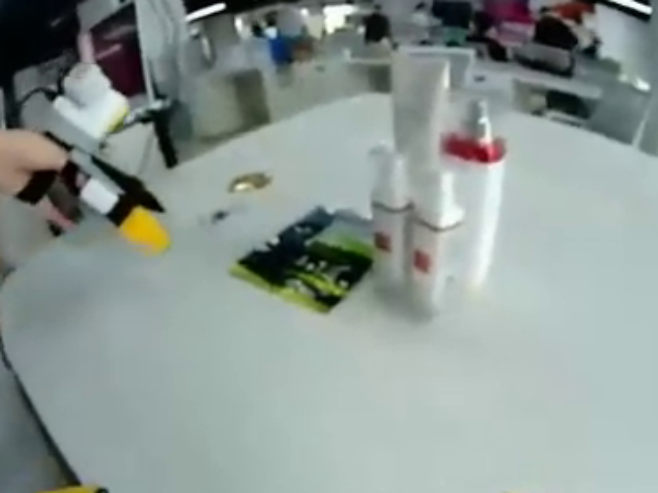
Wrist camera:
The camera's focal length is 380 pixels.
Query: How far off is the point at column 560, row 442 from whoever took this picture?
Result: 178mm
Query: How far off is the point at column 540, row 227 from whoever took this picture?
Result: 390mm
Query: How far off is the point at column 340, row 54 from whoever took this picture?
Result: 2762mm
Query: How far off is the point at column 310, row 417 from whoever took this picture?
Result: 213mm
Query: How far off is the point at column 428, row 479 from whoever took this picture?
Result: 172mm
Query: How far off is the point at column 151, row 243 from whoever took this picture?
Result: 308mm
